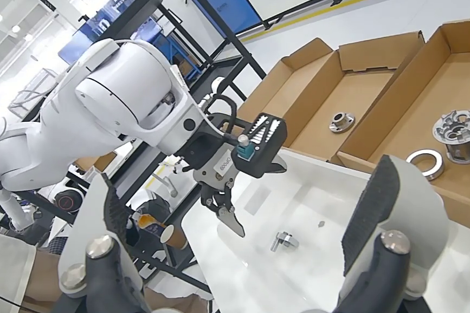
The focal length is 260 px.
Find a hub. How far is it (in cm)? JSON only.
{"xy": [457, 134], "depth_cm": 33.0}
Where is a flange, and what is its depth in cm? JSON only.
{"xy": [342, 122], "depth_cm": 55.1}
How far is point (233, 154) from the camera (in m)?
0.27
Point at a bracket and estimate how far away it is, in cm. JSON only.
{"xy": [285, 240], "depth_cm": 44.9}
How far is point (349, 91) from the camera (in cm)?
61.2
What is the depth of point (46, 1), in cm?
379.3
